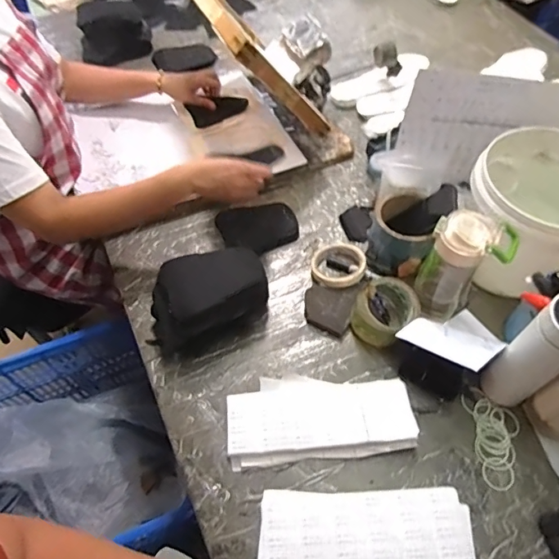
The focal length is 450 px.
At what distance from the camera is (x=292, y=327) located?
731 millimetres

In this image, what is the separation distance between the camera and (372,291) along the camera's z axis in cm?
68.6

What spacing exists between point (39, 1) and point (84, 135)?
0.75m

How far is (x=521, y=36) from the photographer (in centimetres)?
115.8

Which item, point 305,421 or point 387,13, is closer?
point 305,421

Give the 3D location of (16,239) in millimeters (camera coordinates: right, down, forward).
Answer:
(-480, -73, 822)

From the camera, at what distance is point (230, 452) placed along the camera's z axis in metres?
0.61

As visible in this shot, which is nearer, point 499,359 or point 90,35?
point 499,359

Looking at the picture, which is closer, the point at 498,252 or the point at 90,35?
the point at 498,252

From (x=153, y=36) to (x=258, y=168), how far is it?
2.225 ft

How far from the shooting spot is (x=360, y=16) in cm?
125.6

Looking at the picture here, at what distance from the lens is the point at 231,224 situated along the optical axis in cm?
84.8

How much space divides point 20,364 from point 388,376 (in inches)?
27.59

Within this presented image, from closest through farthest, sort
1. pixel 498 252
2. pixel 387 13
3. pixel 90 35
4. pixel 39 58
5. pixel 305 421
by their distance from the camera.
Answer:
pixel 498 252 < pixel 305 421 < pixel 39 58 < pixel 90 35 < pixel 387 13

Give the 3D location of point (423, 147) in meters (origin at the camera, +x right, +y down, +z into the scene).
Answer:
(0.246, -0.227, 0.773)

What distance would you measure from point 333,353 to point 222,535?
29.2 centimetres

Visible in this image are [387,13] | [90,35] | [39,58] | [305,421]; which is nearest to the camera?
[305,421]

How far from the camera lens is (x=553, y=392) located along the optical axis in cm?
57.7

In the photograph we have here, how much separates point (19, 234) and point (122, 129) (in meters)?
0.30

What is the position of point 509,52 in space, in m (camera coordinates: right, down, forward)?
(0.566, -0.559, 1.113)

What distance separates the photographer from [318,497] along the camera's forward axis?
1.940 feet

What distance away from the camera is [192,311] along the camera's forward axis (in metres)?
0.65

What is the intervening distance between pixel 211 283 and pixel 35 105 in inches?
16.61
